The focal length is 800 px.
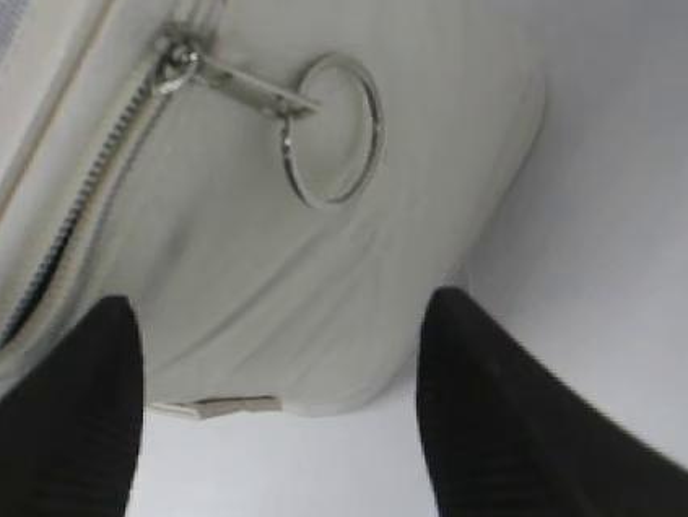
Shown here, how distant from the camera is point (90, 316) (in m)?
0.108

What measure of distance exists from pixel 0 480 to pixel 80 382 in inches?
0.75

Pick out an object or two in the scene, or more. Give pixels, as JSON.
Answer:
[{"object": "zip track", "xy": [106, 166]}]

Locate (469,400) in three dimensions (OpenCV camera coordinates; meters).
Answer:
(0.015, 0.017, 0.098)

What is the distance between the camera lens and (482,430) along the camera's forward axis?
9.3 cm

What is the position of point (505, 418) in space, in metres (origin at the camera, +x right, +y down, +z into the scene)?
(0.017, 0.017, 0.087)

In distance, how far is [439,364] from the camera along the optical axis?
10.9 cm

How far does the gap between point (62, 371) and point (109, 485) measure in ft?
0.063

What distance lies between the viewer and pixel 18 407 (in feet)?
0.285

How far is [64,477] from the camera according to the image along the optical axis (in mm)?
85

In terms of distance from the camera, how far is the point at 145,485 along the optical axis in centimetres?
22.9

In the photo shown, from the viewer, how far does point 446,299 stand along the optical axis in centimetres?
11.6

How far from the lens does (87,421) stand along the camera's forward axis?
93 mm

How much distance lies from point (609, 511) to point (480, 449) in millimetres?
25
